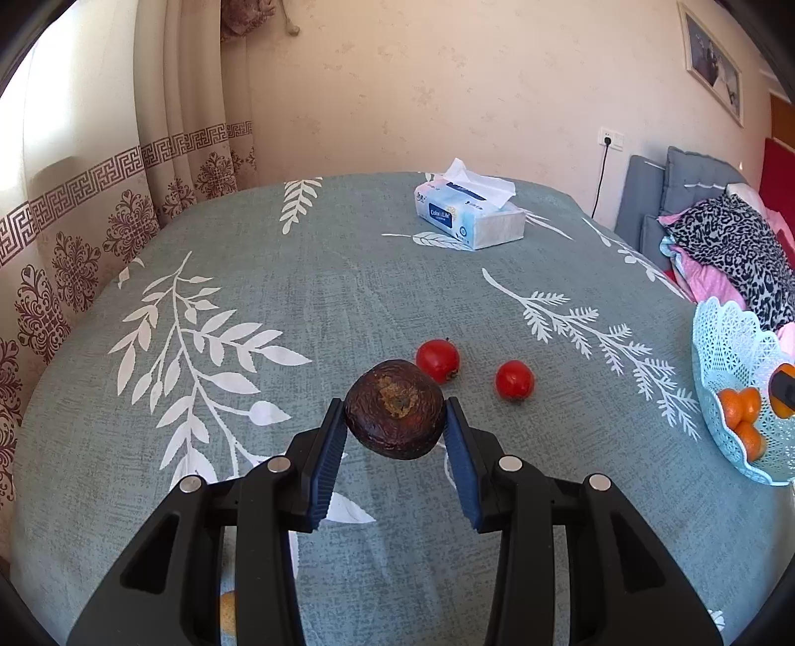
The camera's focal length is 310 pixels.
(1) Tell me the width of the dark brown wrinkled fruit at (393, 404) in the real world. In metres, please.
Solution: 0.038 m
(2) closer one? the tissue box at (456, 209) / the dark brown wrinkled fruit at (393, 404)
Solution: The dark brown wrinkled fruit
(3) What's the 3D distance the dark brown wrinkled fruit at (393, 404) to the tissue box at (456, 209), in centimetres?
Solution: 28.0 cm
